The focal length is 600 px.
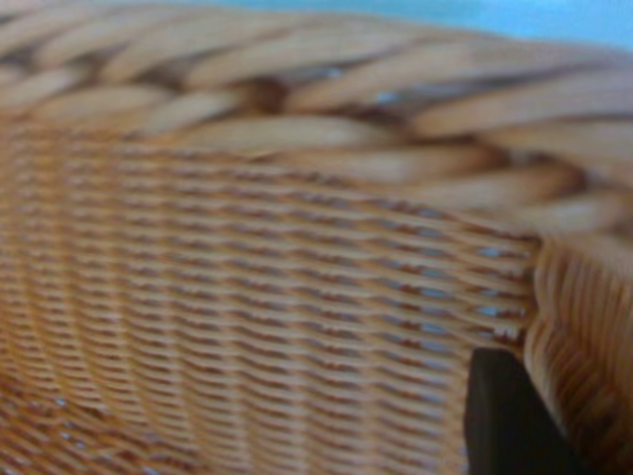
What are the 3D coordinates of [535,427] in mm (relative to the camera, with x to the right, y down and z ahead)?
(35, 29, 94)

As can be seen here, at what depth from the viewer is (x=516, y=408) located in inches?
3.92

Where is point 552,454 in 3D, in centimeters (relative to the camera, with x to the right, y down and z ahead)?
(3.5, 3.0, 8.7)

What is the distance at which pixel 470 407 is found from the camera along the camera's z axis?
0.124 m

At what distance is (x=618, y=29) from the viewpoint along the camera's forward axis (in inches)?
5.66

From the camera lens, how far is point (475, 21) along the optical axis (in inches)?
6.11

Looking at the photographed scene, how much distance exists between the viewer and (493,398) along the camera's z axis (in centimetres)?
10.4

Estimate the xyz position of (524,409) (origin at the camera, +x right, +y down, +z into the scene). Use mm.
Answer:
(35, 27, 99)

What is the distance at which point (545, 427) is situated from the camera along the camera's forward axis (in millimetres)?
95

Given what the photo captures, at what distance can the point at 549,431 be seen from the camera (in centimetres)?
9.3

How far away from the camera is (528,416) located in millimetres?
97

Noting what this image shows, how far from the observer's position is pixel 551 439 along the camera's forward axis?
0.298 feet
